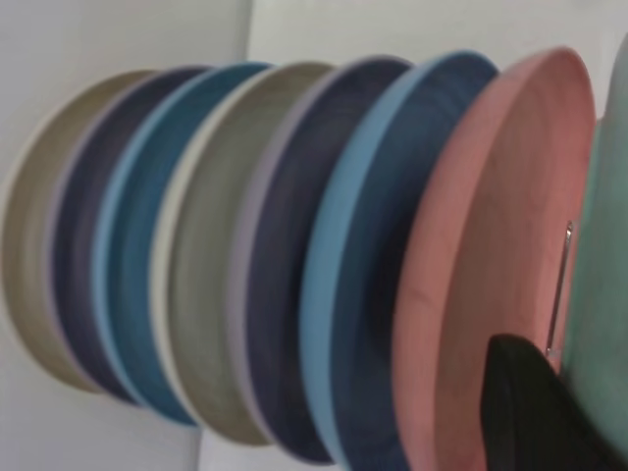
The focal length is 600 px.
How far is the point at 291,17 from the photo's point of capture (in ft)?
1.586

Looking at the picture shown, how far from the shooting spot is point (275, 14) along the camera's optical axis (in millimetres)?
494

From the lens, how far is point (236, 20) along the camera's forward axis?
52.0cm

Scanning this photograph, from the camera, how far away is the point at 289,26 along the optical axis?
0.485 meters

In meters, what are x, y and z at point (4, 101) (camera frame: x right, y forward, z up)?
(-0.238, 0.457, 0.106)

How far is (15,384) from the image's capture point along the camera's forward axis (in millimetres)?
461

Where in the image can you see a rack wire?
(561, 285)

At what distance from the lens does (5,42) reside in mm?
465

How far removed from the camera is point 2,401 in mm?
450

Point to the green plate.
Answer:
(607, 295)

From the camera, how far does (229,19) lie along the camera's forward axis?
1.717 ft

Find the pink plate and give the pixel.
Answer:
(491, 246)
